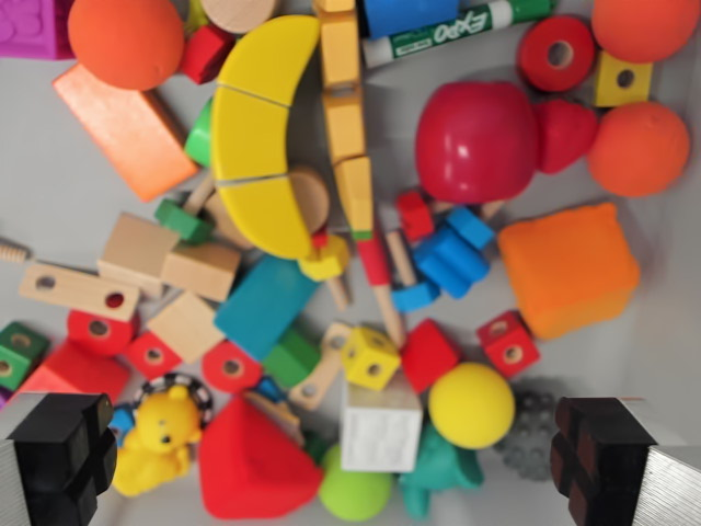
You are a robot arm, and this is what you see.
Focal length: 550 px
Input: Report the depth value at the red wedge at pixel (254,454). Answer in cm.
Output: 40
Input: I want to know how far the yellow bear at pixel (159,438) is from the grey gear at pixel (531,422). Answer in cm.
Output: 28
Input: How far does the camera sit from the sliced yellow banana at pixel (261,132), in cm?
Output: 31
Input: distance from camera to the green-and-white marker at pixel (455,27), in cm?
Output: 35
